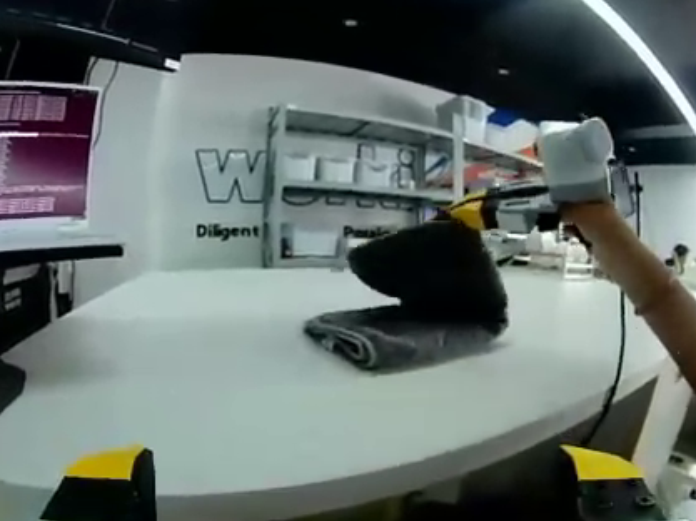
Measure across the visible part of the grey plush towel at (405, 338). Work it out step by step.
True span ≈ 21.4 cm
Opposite edges: (312, 338), (494, 338)
Apparent span = 494 - 312 = 182 px
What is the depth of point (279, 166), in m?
2.263
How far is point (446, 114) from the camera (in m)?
3.024
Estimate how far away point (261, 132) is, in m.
2.747
